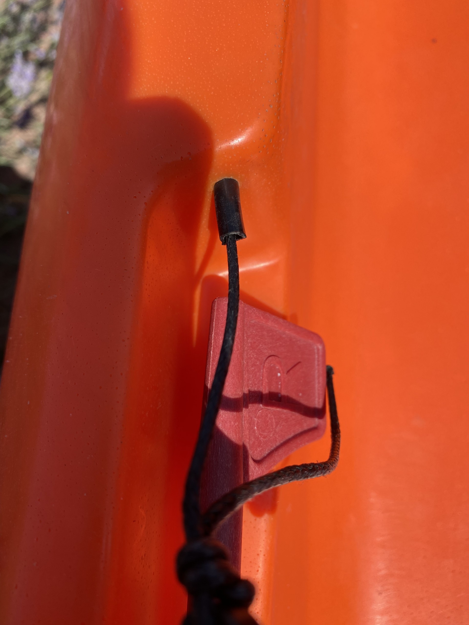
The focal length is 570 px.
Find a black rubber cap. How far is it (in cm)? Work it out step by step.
Location: (228, 209)
Endpoints: (224, 178), (226, 244)
Size in the image = sqrt((226 - 224)^2 + (244 - 178)^2) = 66 px
Real size ≈ 2.2 cm
Distance from the camera = focal length * real size / size in the image = 570 * 2.2 / 66 = 19.0 cm
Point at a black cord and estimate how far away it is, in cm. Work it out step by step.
Location: (212, 399)
Endpoints: (187, 539), (235, 237)
Size in the image = sqrt((235 - 187)^2 + (539 - 237)^2) = 306 px
Real size ≈ 7.7 cm
Distance from the camera = focal length * real size / size in the image = 570 * 7.7 / 306 = 14.3 cm
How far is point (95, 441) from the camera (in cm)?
16.9
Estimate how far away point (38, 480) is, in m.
0.166
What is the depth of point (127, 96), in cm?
18.8
